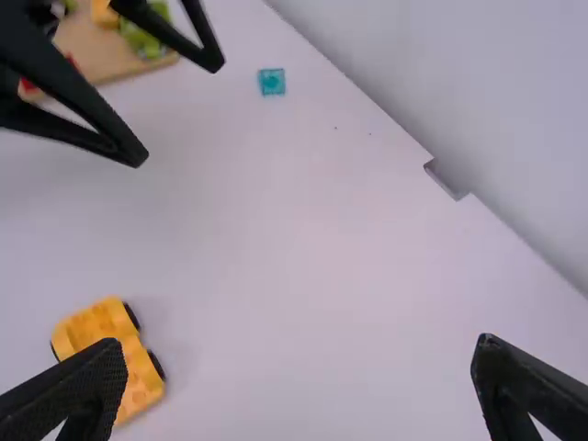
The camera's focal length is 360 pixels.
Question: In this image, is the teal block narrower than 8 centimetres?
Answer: Yes.

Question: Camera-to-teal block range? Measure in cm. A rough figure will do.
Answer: 49

